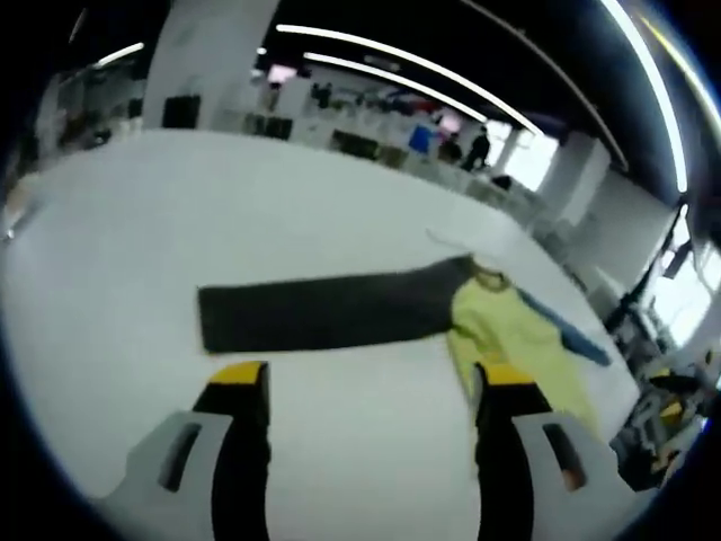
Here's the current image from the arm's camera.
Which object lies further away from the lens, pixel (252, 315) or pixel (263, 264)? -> From the camera's viewpoint, the farther of pixel (252, 315) and pixel (263, 264) is pixel (263, 264).
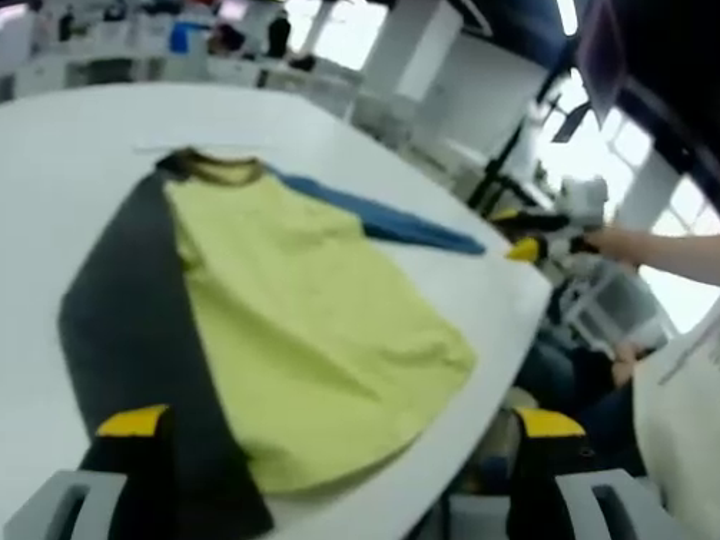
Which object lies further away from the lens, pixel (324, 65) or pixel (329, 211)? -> From the camera's viewpoint, the farther of pixel (324, 65) and pixel (329, 211) is pixel (324, 65).
